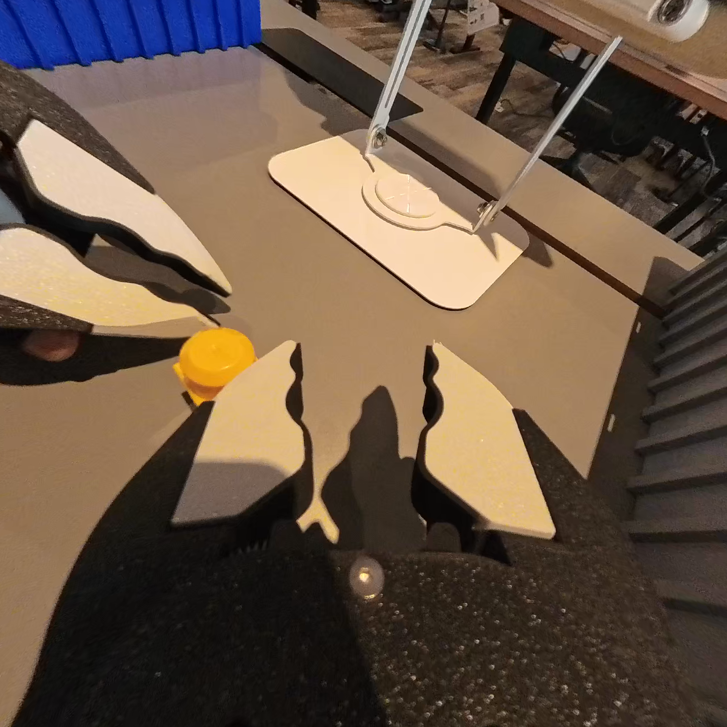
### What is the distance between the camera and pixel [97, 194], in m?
Depth: 0.128 m.

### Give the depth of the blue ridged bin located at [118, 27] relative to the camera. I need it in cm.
Its depth is about 29.8 cm.

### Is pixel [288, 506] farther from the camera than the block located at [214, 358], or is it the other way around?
The farther one is the block located at [214, 358].

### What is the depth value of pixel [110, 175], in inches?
Maybe 5.2 in.

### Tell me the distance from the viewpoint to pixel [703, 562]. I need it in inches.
Depth: 5.2 in.

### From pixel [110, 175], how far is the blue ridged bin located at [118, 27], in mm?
Close to 325 mm.

